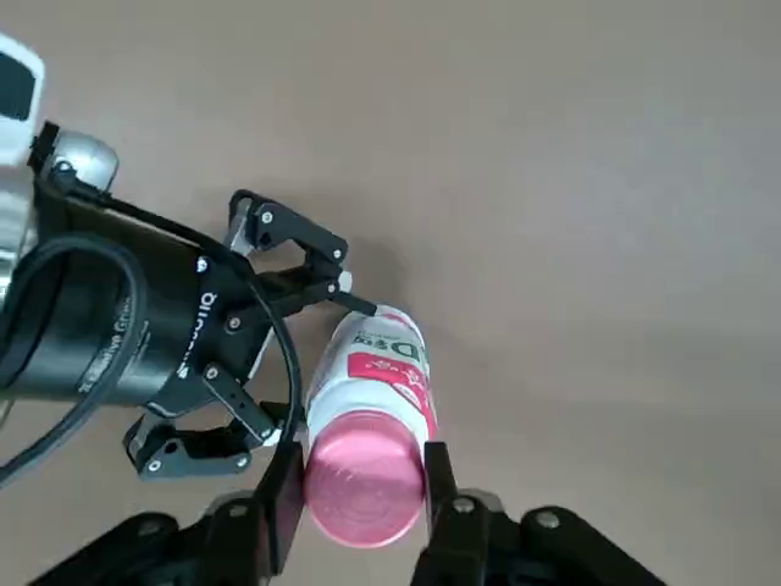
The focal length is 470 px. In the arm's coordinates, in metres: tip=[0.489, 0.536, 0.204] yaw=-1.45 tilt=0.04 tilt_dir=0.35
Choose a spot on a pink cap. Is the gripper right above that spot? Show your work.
Pink cap: at (363, 476)
Where the gripper would land: (366, 460)
Gap right in the picture ≈ 0.000 m
Gap up in the picture ≈ -0.003 m
Picture right, in the arm's axes = (cos(yaw), sin(yaw)) = (cos(-1.45), sin(-1.45)) = (0.121, -0.993)
Picture up, in the arm's axes = (-sin(yaw), cos(yaw)) = (0.993, 0.121)
Move = gap right * picture right + gap up * picture up = 0.000 * (0.121, -0.993) + (-0.003) * (0.993, 0.121) = (-0.003, 0.000) m
New position = tip + move = (0.489, 0.536) + (-0.003, 0.000) = (0.486, 0.536) m
Distance to move = sqrt((-0.003)^2 + 0.000^2) = 0.003 m
Lined up (within 0.02 m)? 0.003 < 0.02, so yes
